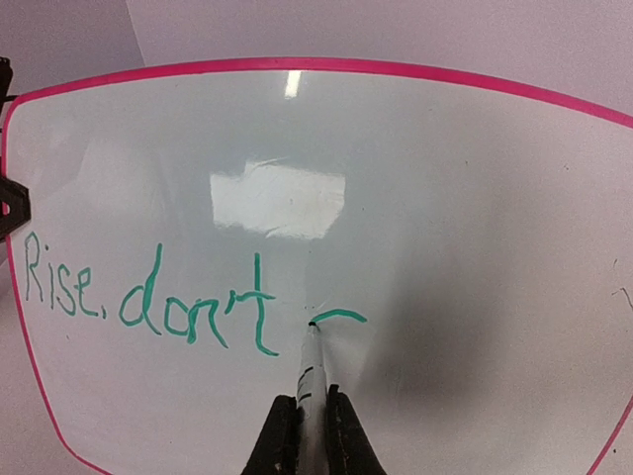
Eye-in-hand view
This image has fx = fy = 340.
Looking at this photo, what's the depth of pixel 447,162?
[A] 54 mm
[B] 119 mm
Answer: B
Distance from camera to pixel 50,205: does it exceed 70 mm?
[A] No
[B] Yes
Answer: B
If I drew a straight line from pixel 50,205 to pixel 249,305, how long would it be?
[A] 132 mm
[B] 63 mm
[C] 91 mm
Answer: A
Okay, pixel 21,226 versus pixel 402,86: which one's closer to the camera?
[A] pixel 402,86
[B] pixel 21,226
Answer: A
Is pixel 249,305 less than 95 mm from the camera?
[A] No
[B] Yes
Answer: A
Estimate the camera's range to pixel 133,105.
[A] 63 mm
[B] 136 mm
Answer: B
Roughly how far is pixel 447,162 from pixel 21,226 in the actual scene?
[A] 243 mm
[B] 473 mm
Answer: A
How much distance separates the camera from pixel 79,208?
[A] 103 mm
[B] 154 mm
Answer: B
